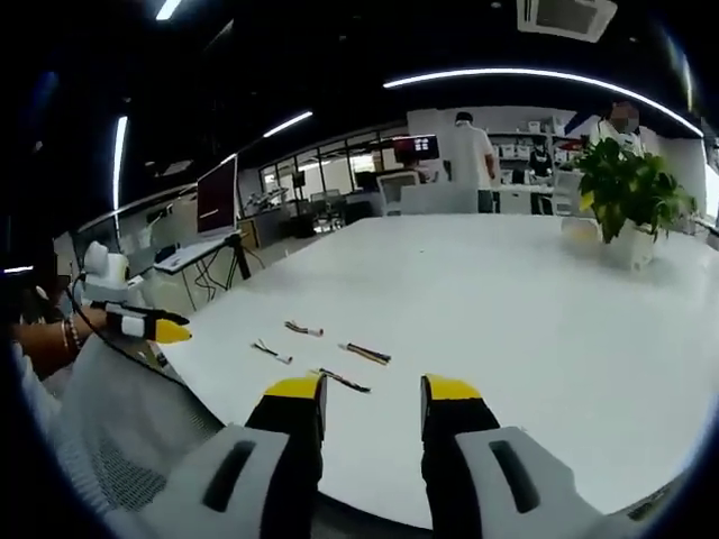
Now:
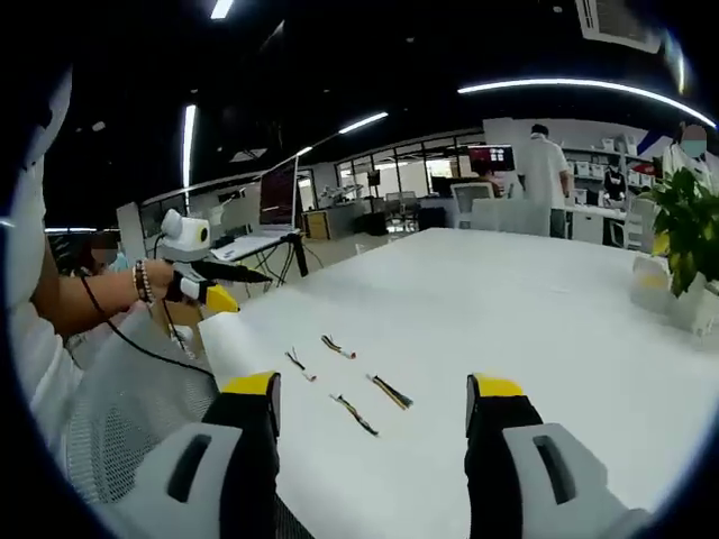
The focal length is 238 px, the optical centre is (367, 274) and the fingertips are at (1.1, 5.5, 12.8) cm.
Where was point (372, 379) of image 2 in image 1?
[346, 347]
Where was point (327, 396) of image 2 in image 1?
[308, 372]
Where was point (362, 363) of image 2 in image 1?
[330, 337]
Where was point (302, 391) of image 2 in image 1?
[282, 373]
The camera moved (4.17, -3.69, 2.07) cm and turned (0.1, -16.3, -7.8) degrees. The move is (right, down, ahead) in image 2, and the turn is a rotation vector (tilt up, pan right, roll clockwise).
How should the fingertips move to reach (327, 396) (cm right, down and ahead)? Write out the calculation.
In image 1: (308, 372)
Lens distortion: small
With the camera's turn undone = (308, 372) rotated by (-0.1, 16.3, 7.8) degrees = (364, 365)
Parallax in x = 364 - 327 = 37 px
Pixels from centre = 364 - 367 = -3 px
Depth = (focal length * move right - pixels from centre * move ahead) / parallax = (238 * 4.17 - (-3) * 2.07) / 37 = (992.46 - (-6.21)) / 37 = 998.67 / 37 = 27.0 cm
Right of the camera: about -5.1 cm
Down from the camera: about 15.6 cm
From the fingertips = (right, down, depth) - fingertips = (-5.1, 15.6, 27.0) - (1.1, 5.5, 12.8) = (-6.2, 10.1, 14.2) cm
Between the fingers? no
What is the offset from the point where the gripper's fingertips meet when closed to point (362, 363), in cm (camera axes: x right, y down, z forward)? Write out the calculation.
In image 1: (330, 337)
Lens distortion: small
With the camera's turn undone = (330, 337) rotated by (-0.1, 16.3, 7.8) degrees = (390, 336)
Parallax in x = 390 - 362 = 28 px
Pixels from centre = 390 - 367 = 23 px
Depth = (focal length * move right - pixels from centre * move ahead) / parallax = (238 * 4.17 - 23 * 2.07) / 28 = (992.46 - 47.61) / 28 = 944.85 / 28 = 33.7 cm
Right of the camera: about -0.8 cm
Down from the camera: about 13.3 cm
From the fingertips = (right, down, depth) - fingertips = (-0.8, 13.3, 33.7) - (1.1, 5.5, 12.8) = (-1.9, 7.8, 20.9) cm
Between the fingers? no
